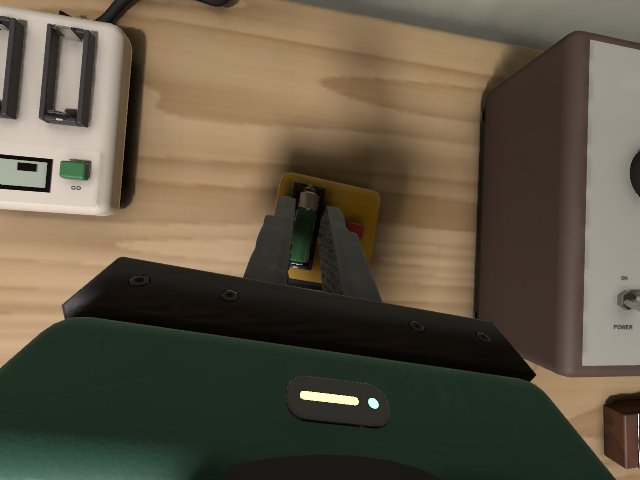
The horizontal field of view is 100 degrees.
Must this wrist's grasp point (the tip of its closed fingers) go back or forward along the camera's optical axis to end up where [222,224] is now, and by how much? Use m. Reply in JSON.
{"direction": "forward", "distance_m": 0.028}

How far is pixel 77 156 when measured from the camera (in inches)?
6.82

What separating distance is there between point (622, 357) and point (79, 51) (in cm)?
39.2

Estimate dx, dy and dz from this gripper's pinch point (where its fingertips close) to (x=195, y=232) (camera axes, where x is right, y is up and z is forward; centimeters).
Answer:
(-8.8, -0.9, 2.5)

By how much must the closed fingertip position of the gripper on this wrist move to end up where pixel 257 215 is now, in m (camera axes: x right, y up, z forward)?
(-0.042, 0.005, 0.033)

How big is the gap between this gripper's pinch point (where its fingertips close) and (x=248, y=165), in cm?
7.4

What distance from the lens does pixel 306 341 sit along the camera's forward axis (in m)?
0.060

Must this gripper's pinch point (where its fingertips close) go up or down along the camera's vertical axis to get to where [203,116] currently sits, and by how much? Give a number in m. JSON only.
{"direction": "up", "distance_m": 0.082}

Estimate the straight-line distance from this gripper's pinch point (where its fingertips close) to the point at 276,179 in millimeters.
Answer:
56

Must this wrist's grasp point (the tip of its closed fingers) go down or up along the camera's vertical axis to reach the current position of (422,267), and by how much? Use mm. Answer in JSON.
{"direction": "down", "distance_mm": 39}

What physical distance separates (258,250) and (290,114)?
0.517 ft

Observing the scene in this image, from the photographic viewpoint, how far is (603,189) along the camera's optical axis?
16.7cm

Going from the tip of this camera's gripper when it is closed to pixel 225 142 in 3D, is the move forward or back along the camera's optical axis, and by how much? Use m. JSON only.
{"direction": "forward", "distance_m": 0.030}

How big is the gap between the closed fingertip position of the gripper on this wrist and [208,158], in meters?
0.097

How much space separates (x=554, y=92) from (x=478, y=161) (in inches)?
3.01

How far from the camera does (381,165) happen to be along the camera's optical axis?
235 millimetres

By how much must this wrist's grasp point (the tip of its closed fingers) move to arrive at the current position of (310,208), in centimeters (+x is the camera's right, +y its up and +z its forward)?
(0.2, 0.7, 0.1)

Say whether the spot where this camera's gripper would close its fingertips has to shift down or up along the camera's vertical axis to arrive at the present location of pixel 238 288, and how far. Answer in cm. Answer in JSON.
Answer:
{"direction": "down", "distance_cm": 2.8}

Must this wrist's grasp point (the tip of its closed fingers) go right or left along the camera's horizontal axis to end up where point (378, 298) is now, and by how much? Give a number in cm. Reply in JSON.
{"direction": "right", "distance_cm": 3.0}

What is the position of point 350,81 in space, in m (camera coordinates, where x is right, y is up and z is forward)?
(0.026, 0.136, 0.233)
